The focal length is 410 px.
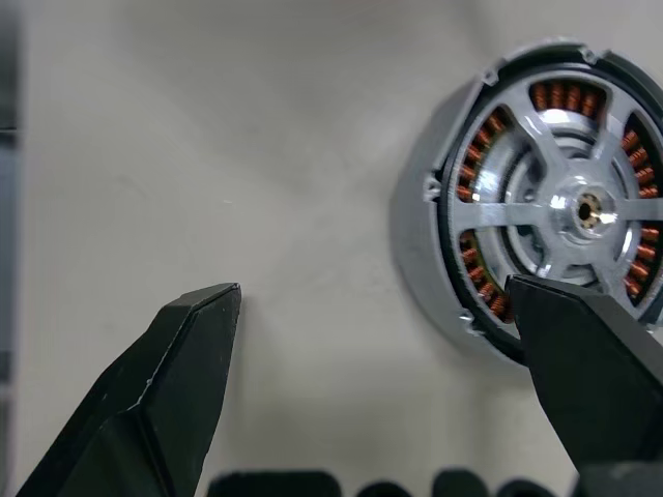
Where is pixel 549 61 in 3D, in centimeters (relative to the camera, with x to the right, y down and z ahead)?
(6.4, -5.3, 11.6)

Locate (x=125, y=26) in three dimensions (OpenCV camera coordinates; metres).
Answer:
(-0.055, -0.061, 0.111)

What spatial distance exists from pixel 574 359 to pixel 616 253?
62 millimetres

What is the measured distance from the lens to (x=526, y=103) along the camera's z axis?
0.11m

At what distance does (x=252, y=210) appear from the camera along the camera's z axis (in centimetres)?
11.6

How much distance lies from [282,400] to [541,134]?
10.5 centimetres

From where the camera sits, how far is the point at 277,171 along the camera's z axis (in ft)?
0.39

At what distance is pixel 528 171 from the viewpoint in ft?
0.39

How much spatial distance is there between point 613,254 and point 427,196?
0.191ft

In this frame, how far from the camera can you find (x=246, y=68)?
11.8 cm

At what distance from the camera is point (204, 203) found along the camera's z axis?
0.372 feet

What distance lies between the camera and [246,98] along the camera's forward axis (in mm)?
117

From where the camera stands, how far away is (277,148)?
119 millimetres

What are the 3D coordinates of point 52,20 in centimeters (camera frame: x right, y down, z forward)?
(-7.3, -6.0, 10.7)

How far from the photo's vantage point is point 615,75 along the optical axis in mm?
118

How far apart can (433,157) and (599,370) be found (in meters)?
0.07
